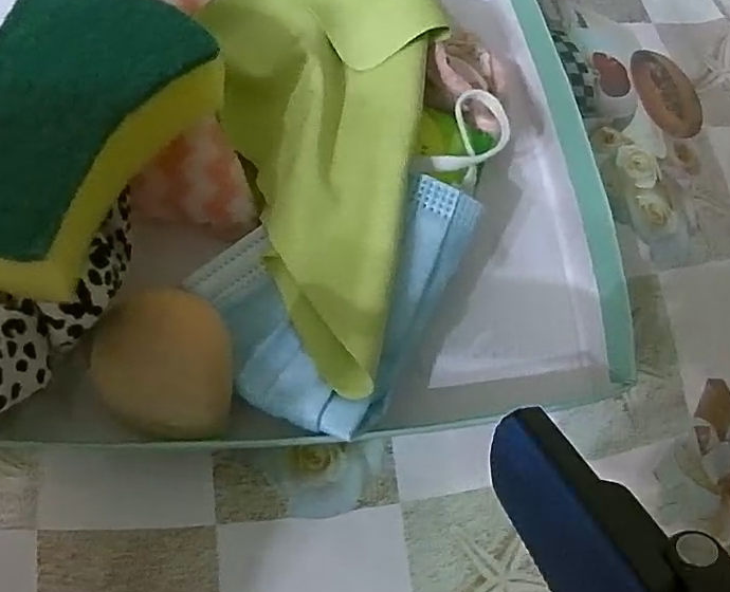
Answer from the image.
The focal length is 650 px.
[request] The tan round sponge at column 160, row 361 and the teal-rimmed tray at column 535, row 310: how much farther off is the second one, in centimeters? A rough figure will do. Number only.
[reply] 6
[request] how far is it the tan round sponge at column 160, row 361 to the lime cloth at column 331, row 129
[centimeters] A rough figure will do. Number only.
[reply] 9
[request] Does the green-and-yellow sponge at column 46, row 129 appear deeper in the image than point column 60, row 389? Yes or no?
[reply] No.
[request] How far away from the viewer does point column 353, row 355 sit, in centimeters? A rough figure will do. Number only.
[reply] 18
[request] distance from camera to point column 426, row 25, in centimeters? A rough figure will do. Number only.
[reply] 21
